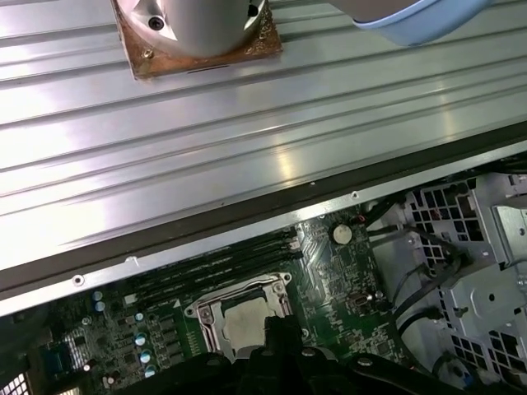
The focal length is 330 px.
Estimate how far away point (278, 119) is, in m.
0.36
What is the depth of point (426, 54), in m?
0.41
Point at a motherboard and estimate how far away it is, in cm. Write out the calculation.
Location: (119, 332)
Endpoints: (49, 380), (382, 283)
Size in the image = √((382 − 49)² + (380 − 283)²) = 347 px
Real size ≈ 30.9 cm
Depth = focal length × real size ÷ size in the image = 330 × 30.9 ÷ 347 = 29.4 cm
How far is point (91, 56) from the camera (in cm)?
32.1
